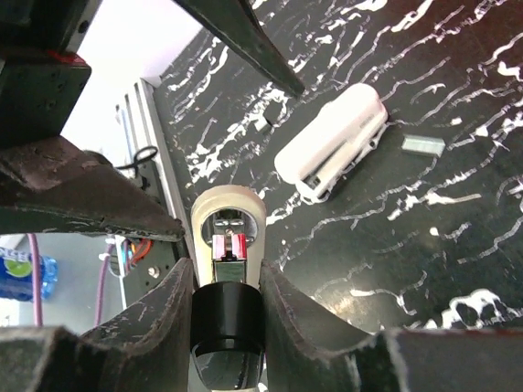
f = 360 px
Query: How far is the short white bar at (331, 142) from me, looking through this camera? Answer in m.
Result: 0.301 metres
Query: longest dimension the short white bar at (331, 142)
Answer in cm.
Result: 9.9 centimetres
